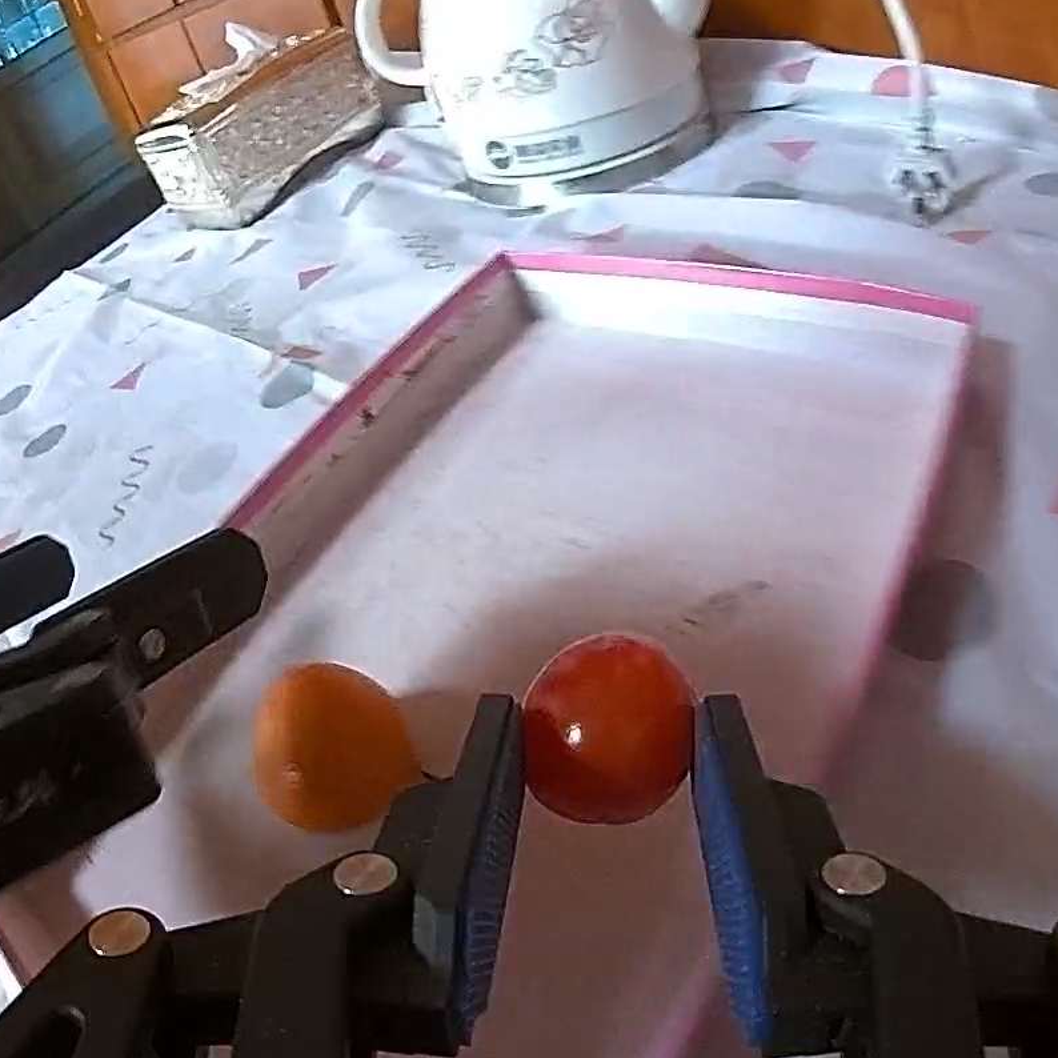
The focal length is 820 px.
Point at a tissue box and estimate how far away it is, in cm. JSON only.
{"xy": [272, 119], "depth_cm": 52.3}
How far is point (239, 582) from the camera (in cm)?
14.7
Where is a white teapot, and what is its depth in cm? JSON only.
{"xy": [560, 21], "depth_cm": 34.8}
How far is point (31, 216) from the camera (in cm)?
317.8
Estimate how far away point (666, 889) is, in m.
0.160
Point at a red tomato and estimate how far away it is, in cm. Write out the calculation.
Position in the image: (605, 713)
Edge pixels: (609, 633), (609, 822)
Apparent span = 822 − 633 = 189 px
Real span ≈ 2.8 cm
Depth = focal length × real span / apparent span = 820 × 2.8 / 189 = 12.1 cm
